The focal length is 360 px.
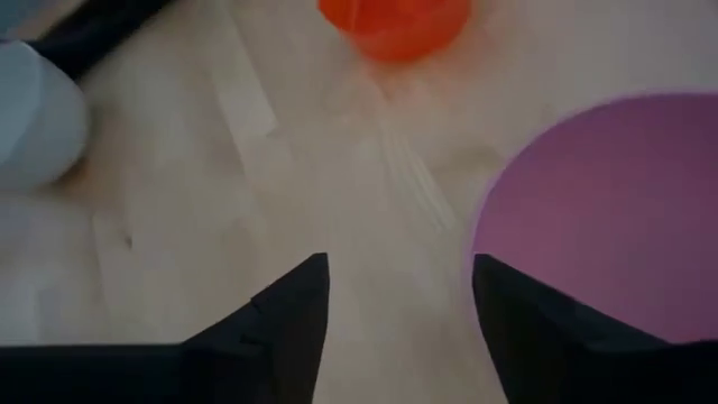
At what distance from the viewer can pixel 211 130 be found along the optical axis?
1.057ft

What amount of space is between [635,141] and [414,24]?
15.2 cm

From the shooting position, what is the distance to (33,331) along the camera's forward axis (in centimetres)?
34.1

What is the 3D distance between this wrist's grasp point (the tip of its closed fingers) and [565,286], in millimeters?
115

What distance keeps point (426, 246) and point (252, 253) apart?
0.132 m

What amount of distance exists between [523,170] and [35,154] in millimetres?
410

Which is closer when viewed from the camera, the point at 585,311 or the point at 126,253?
the point at 585,311

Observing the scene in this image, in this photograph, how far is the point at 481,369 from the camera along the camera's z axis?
0.666 feet

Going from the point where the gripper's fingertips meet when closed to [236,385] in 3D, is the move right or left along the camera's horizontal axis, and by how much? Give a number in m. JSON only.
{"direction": "left", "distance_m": 0.028}

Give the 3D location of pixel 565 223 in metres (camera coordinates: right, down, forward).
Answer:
(0.098, 0.010, 0.175)

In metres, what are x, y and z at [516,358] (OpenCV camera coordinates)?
(0.032, 0.033, 0.076)

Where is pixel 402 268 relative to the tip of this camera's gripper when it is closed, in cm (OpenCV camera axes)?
(1.5, 2.3, 12.4)

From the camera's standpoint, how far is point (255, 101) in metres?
0.312

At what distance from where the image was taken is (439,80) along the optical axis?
256 mm

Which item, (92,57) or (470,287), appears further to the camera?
(92,57)

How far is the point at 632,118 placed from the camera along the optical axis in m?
0.156

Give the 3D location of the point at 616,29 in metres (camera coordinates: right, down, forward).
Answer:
(0.156, -0.107, 0.222)

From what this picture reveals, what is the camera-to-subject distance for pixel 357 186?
0.848 feet

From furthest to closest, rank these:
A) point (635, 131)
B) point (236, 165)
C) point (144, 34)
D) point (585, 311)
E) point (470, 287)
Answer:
1. point (144, 34)
2. point (236, 165)
3. point (470, 287)
4. point (635, 131)
5. point (585, 311)

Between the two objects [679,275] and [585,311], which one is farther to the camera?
[679,275]

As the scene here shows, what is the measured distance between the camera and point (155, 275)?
30.4 cm

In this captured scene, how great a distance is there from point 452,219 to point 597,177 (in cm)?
8.2

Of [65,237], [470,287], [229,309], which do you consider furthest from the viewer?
[65,237]

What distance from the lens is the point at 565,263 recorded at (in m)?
0.177

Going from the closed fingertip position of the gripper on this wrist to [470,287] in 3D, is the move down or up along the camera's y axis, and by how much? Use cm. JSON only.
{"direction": "down", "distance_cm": 3.2}

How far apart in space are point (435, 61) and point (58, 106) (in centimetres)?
33.9

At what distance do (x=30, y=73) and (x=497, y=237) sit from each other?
1.463 feet
